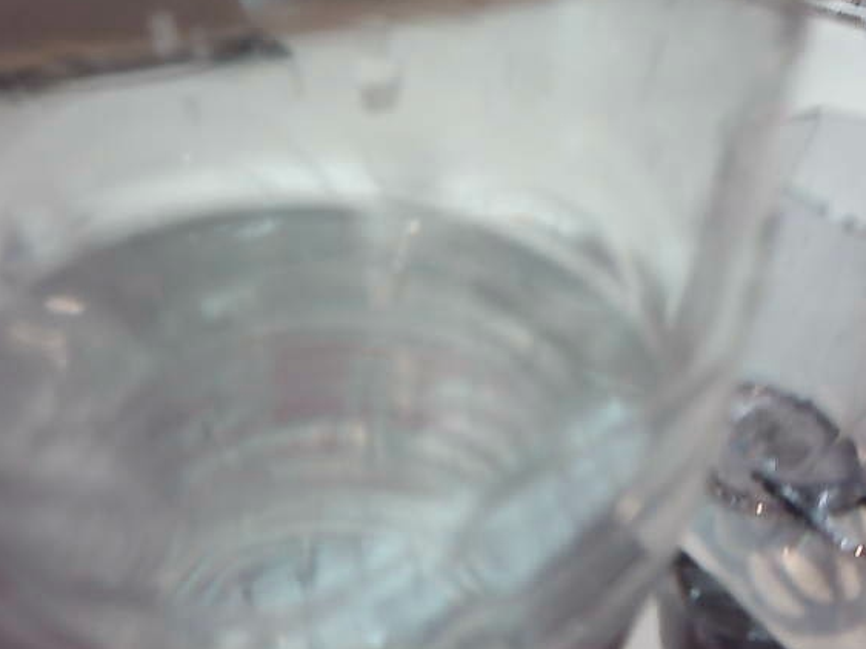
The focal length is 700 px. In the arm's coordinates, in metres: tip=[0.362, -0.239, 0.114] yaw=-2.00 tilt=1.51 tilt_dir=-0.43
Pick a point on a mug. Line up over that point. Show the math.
Mug: pixel (451, 363)
Where the gripper would land: below the image
Gap right in the image ≈ 0.011 m
Gap up in the image ≈ 0.150 m
Image right, in the arm's axes = (cos(yaw), sin(yaw)) = (cos(-2.00), sin(-2.00)) = (-0.416, -0.909)
Image up, in the arm's axes = (-sin(yaw), cos(yaw)) = (0.909, -0.416)
Move = gap right × image right + gap up × image up = 0.011 × (-0.416, -0.909) + 0.150 × (0.909, -0.416) = (0.132, -0.072) m
Goal = tip + move = (0.362, -0.239) + (0.132, -0.072) = (0.494, -0.311) m
Length of the move = √(0.132² + (-0.072)²) = 0.150 m
Lined up before the move (within 0.02 m)? 0.150 ≥ 0.02, so no
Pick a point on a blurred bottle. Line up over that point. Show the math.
Blurred bottle: pixel (343, 380)
Where the gripper would land: below the image
Gap right in the image ≈ -0.029 m
Gap up in the image ≈ 0.138 m
Image right, in the arm's axes = (cos(yaw), sin(yaw)) = (cos(-2.00), sin(-2.00)) = (-0.416, -0.909)
Image up, in the arm's axes = (-sin(yaw), cos(yaw)) = (0.909, -0.416)
Move = gap right × image right + gap up × image up = -0.029 × (-0.416, -0.909) + 0.138 × (0.909, -0.416) = (0.138, -0.031) m
Goal = tip + move = (0.362, -0.239) + (0.138, -0.031) = (0.500, -0.270) m
Length of the move = √(0.138² + (-0.031)²) = 0.141 m
Lined up before the move (within 0.02 m)? 0.141 ≥ 0.02, so no
